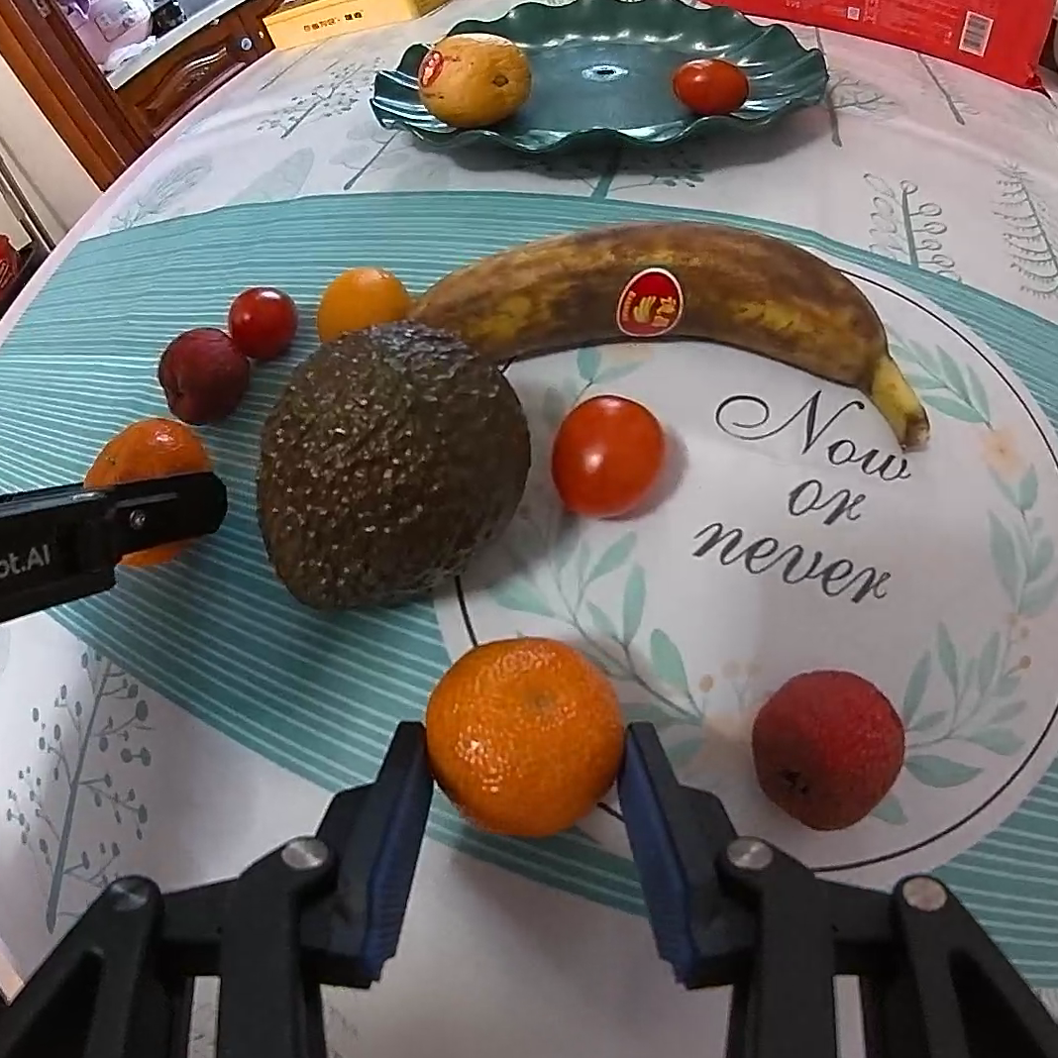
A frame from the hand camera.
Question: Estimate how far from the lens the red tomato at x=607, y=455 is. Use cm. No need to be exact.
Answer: 14 cm

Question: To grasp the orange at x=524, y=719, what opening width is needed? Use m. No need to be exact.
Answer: 0.04 m

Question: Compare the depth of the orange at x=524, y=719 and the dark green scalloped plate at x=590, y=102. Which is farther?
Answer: The dark green scalloped plate

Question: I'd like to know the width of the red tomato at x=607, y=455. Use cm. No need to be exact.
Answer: 3 cm

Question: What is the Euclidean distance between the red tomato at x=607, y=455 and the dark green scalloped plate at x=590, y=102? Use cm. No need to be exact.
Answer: 23 cm

